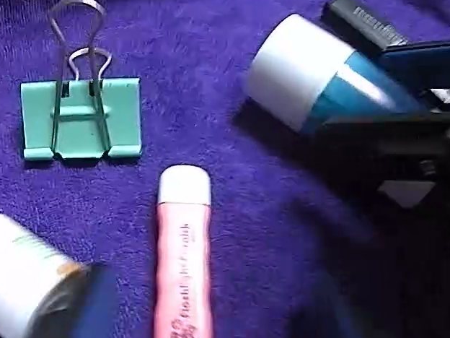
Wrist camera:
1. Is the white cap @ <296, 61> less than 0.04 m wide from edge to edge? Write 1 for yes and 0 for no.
1
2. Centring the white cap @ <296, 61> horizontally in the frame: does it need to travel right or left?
Left
